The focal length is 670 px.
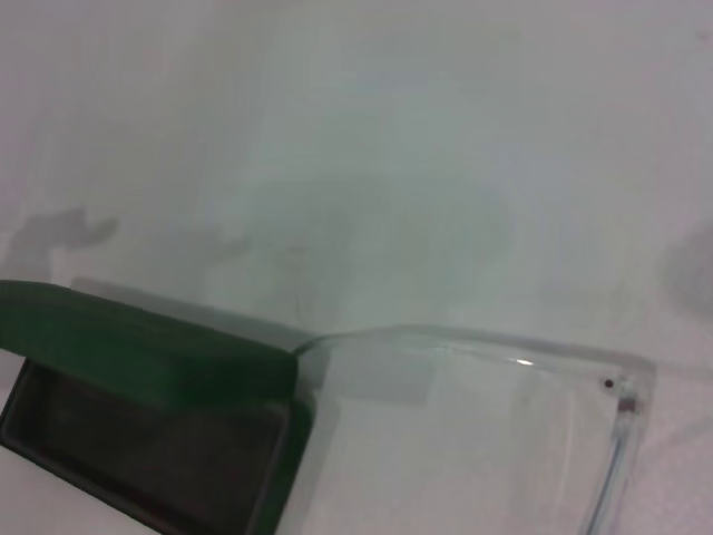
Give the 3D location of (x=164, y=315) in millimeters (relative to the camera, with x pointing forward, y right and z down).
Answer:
(308, -91, 21)

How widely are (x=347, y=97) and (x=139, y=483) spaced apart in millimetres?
197

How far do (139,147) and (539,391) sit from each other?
0.26 meters

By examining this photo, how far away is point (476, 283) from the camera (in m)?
0.26

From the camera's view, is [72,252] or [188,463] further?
[72,252]

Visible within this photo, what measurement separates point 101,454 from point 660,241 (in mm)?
247

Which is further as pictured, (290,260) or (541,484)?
(290,260)

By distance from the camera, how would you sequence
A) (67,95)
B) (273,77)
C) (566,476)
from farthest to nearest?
1. (67,95)
2. (273,77)
3. (566,476)

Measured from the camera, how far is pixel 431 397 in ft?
0.81

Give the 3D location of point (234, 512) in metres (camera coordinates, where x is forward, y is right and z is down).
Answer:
(0.263, -0.050, 0.094)

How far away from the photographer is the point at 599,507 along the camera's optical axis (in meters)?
0.21

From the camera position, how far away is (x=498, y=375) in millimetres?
240

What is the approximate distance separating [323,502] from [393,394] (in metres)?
0.05

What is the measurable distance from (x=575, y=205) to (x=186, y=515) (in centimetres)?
19.4

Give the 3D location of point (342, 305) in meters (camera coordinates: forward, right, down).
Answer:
(0.280, -0.009, 0.015)

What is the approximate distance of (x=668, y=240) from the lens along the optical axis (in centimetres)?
23.2

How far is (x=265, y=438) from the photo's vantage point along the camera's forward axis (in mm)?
268

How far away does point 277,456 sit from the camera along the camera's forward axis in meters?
0.26

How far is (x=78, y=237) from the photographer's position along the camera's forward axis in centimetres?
37.3

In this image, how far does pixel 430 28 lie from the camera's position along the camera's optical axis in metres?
0.32

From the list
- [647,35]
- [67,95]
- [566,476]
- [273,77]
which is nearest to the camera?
[566,476]

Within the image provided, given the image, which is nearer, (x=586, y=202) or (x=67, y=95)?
(x=586, y=202)

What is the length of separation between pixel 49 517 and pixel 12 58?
325mm
